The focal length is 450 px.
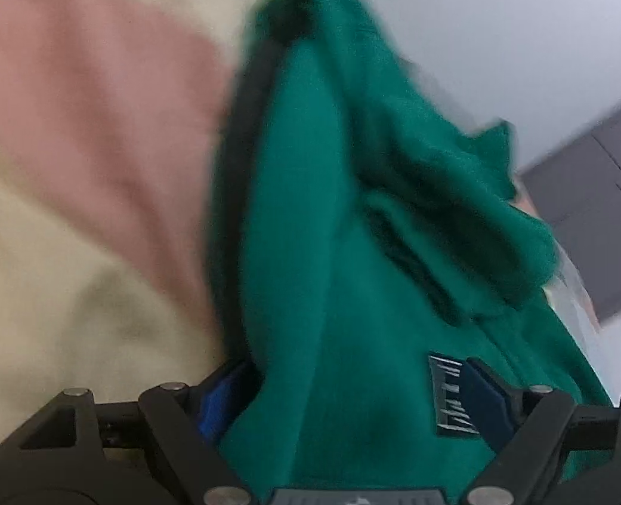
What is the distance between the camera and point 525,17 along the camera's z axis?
4.725 feet

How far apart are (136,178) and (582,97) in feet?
6.635

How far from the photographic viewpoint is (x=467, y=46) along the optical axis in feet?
5.115

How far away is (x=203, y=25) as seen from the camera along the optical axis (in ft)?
0.861

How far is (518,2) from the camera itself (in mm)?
1407

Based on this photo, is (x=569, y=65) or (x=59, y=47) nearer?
(x=59, y=47)

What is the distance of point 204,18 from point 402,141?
0.170 m

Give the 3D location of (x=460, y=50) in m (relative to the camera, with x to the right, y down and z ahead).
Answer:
(0.574, -0.810, 1.574)

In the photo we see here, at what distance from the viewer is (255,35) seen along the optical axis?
323mm

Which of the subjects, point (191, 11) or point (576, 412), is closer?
point (576, 412)

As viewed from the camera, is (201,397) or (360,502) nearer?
(360,502)

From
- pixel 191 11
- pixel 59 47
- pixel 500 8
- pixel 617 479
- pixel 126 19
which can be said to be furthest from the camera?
pixel 500 8

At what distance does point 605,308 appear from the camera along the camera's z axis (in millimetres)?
1268

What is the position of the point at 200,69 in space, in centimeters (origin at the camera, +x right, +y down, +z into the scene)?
(-6.4, -10.2, 23.2)

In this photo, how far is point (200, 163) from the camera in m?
0.195

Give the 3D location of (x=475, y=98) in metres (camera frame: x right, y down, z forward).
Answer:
(0.676, -0.651, 1.700)

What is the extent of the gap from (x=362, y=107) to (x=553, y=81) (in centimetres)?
168.8

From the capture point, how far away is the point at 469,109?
5.693 ft

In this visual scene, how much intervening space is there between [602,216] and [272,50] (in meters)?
1.588

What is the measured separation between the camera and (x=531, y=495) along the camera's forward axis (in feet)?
0.189

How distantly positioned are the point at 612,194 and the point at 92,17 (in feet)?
5.857

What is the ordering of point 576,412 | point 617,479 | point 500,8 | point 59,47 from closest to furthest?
point 617,479 → point 576,412 → point 59,47 → point 500,8

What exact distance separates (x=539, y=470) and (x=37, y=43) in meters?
0.211
